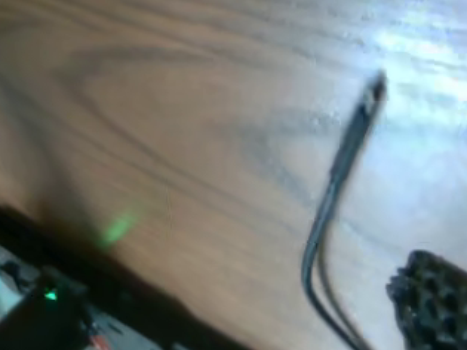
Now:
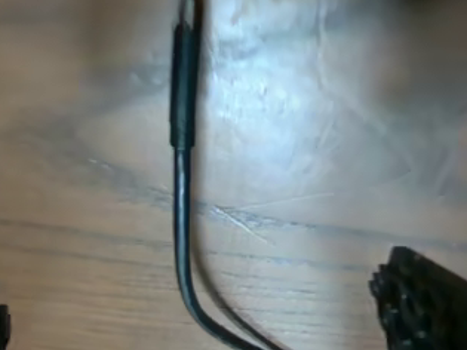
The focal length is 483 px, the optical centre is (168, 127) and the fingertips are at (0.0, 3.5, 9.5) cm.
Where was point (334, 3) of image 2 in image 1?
out of view
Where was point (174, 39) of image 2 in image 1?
[354, 112]
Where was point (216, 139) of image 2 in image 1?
[362, 179]
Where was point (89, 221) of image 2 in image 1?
[253, 199]
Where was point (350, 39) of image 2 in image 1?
out of view
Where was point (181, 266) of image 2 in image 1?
[308, 254]
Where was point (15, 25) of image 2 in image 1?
[250, 66]
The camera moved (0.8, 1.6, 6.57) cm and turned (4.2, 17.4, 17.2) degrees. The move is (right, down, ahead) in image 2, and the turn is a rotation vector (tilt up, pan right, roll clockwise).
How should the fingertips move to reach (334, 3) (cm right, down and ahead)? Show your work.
Match in image 1: out of view, so can't triangulate
Estimated depth ≈ 10.2 cm
Right of the camera = (x − centre x) × depth ÷ focal length = (334 − 168) × 10.2 ÷ 483 = 3.5 cm
Down from the camera = (y − centre y) × depth ÷ focal length = (3 − 127) × 10.2 ÷ 483 = -2.6 cm
From the fingertips = (right, down, depth) − fingertips = (3.5, -2.6, 10.2) − (0.0, 3.5, 9.5) = (3.5, -6.1, 0.7) cm
Would the fingertips close on that exact spot? no
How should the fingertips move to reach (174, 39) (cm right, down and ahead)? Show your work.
Match in image 1: (354, 112)
Lens distortion: small
With the camera's turn undone = (354, 112) rotated by (-4.2, -17.4, -17.2) degrees = (194, 117)
Disparity in y = 117 − 39 = 78 px
Pixels from centre = 117 − 127 = -10 px
Depth = (focal length × move down − pixels from centre × move ahead) ÷ disparity = (483 × 1.6 − (-10) × 6.57) ÷ 78 = (772.8 − (-65.7)) ÷ 78 = 838.5 ÷ 78 = 10.8 cm
Right of the camera = (x − centre x) × depth ÷ focal length = (174 − 168) × 10.8 ÷ 483 = 0.1 cm
Down from the camera = (y − centre y) × depth ÷ focal length = (39 − 127) × 10.8 ÷ 483 = -2.0 cm
From the fingertips = (right, down, depth) − fingertips = (0.1, -2.0, 10.8) − (0.0, 3.5, 9.5) = (0.1, -5.5, 1.3) cm
Would the fingertips close on that exact spot? no
